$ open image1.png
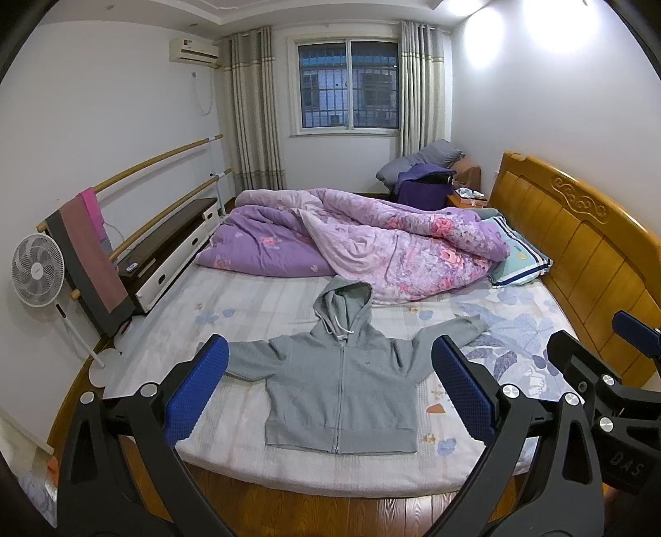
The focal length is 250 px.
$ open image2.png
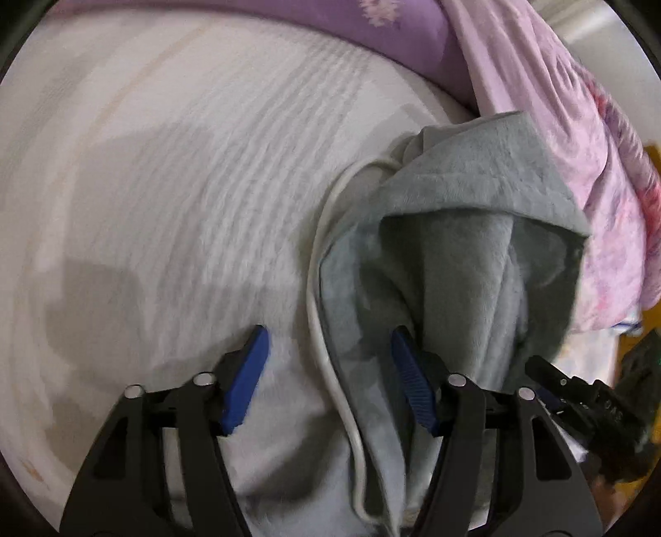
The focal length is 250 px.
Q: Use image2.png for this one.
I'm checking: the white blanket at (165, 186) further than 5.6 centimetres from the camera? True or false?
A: true
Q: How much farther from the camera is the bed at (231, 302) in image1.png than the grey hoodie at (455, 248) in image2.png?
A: 98 centimetres
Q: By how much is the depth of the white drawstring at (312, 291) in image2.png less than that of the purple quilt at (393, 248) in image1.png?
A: 108 centimetres
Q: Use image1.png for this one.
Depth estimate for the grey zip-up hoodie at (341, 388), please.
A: ~74 centimetres
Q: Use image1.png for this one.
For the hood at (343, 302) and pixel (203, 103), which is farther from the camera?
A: pixel (203, 103)
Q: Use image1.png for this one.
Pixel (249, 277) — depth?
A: ~123 centimetres
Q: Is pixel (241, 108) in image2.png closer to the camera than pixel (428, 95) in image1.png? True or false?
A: true
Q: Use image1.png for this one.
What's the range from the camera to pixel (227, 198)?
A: ~316 centimetres
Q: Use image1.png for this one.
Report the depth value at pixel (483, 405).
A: ~7 centimetres
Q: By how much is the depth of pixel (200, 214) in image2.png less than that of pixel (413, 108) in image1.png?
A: 246 centimetres
